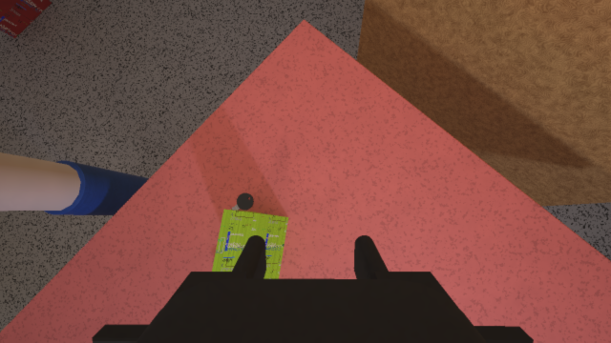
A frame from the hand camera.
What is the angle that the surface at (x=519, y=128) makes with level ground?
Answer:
90°.
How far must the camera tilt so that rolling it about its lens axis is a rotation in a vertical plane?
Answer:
79°.
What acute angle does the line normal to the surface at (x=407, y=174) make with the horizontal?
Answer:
90°.
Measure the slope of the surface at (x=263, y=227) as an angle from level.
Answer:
61°.
